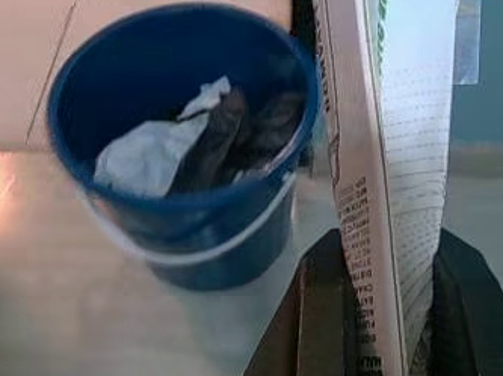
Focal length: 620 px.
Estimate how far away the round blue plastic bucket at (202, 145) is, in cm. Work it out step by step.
Real size ≈ 25.6 cm
Edges: (47, 110), (294, 167)
Size in the image = √((294 - 47)² + (167 - 110)²) = 253 px
Distance = focal length · real size / size in the image = 620 · 25.6 / 253 = 62.7 cm
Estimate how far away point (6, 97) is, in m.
0.97
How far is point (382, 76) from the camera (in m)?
0.09
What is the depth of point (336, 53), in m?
0.09
